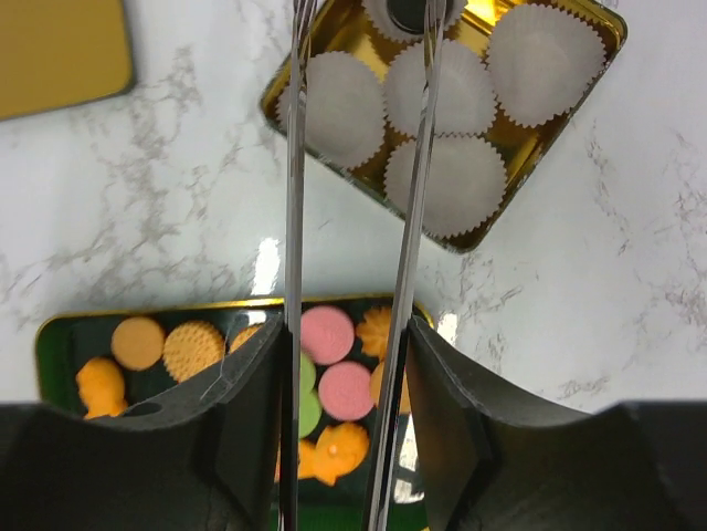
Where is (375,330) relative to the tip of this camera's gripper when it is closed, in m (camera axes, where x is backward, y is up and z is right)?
(-0.168, -0.026, 0.019)

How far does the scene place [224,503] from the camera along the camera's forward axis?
73 mm

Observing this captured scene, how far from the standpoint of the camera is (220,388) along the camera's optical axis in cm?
8.6

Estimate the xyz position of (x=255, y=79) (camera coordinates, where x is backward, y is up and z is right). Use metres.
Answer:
(-0.332, 0.145, -0.074)

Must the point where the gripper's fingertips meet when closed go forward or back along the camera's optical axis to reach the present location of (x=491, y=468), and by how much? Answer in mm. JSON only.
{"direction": "back", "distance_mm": 91}

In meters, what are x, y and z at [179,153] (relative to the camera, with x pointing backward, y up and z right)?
(-0.342, 0.090, -0.137)

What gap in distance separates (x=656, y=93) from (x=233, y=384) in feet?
1.158

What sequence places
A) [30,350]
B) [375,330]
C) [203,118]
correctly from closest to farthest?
[375,330] < [203,118] < [30,350]

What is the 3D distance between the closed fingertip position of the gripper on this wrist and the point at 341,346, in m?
0.177

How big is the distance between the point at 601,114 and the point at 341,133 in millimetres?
187

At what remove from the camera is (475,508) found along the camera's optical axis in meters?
0.069

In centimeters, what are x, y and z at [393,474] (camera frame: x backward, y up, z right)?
(-33.4, -16.1, 3.3)

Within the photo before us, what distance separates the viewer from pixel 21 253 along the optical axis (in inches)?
14.25

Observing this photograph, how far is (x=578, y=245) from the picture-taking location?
0.313m

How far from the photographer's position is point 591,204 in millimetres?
310

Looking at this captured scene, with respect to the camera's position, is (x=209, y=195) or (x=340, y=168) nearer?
(x=340, y=168)

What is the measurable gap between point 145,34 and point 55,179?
0.458 ft

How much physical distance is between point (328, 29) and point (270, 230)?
14.9cm

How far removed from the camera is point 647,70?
0.302 metres

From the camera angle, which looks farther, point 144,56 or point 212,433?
point 144,56

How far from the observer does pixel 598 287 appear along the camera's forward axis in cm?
31.3

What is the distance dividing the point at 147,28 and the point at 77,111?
3.47 inches

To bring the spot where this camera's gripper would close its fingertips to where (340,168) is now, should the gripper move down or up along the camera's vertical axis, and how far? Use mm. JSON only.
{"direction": "up", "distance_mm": 87}

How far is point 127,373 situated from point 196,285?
93 mm

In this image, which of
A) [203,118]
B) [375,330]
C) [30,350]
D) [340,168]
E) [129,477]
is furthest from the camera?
[30,350]

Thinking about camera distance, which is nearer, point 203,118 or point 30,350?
point 203,118

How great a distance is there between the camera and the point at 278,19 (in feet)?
1.077
